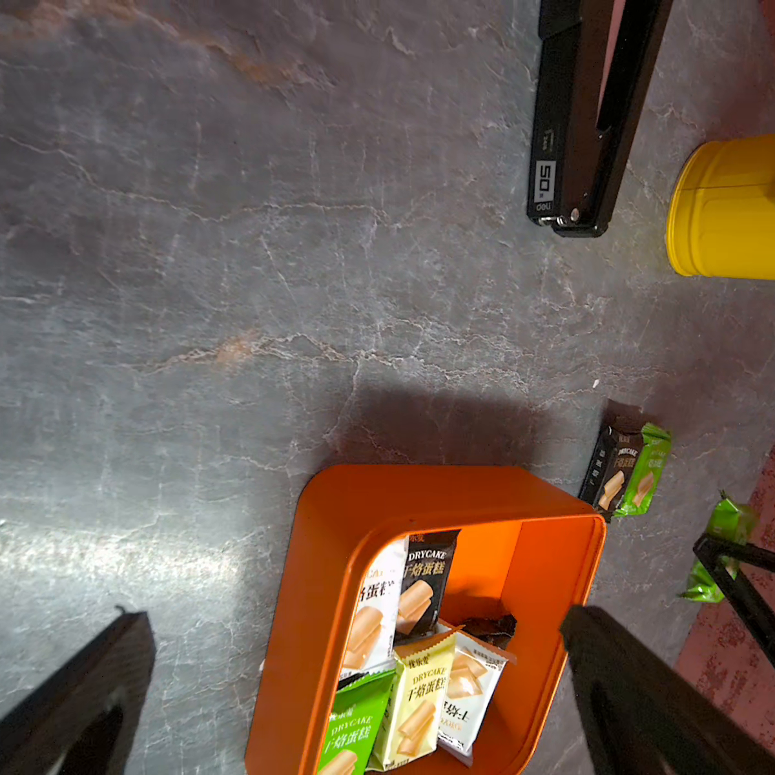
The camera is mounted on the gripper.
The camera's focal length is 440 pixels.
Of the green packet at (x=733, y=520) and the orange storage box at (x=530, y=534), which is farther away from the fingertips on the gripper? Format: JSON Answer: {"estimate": "green packet"}
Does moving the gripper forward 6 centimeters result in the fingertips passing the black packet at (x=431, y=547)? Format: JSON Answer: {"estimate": false}
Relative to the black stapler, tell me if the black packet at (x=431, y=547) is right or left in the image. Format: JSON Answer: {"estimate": "left"}
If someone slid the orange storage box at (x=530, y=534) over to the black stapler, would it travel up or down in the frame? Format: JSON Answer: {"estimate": "up"}
